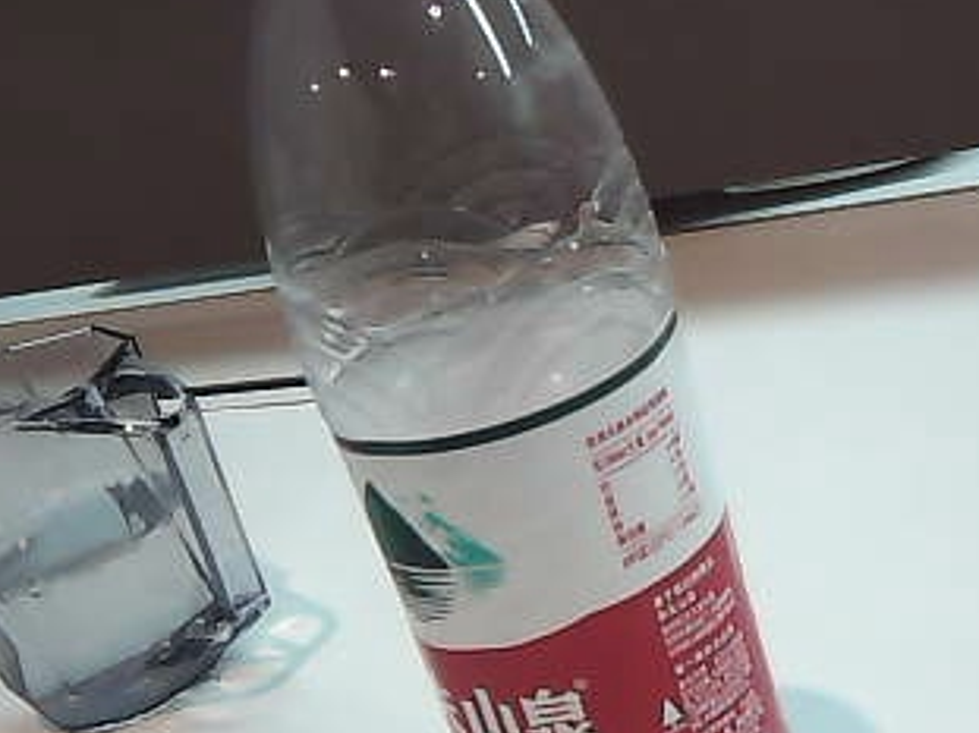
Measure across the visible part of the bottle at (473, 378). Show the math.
Physical size ≈ 6.1 cm
Endpoints: (328, 427), (674, 312)
Apparent size = sqrt((674 - 328)^2 + (427 - 312)^2) = 365 px
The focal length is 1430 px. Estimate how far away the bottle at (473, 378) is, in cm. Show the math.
Distance from the camera = focal length * physical size / apparent size = 1430 * 6.1 / 365 = 23.9 cm
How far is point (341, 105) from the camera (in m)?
0.212
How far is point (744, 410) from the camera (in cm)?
50.1
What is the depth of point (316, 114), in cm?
21.3
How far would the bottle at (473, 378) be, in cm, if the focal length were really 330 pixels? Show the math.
Distance from the camera = focal length * physical size / apparent size = 330 * 6.1 / 365 = 5.5 cm
